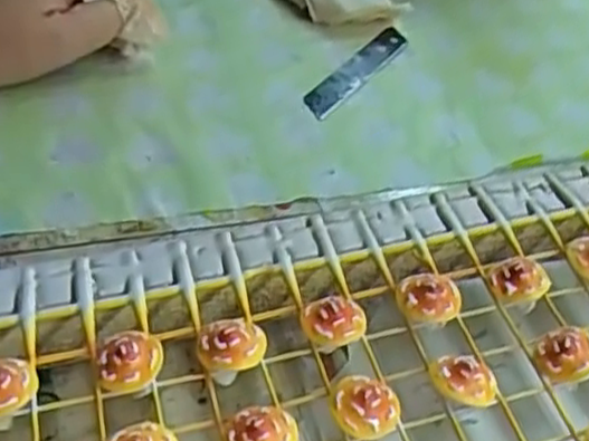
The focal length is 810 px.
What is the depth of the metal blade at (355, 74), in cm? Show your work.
Edge pixels: (310, 111), (402, 34)
Real size ≈ 6.4 cm
Size in pixels = √((402 - 310)² + (111 - 34)²) = 120 px
Distance = focal length × real size / size in pixels = 810 × 6.4 / 120 = 43.2 cm
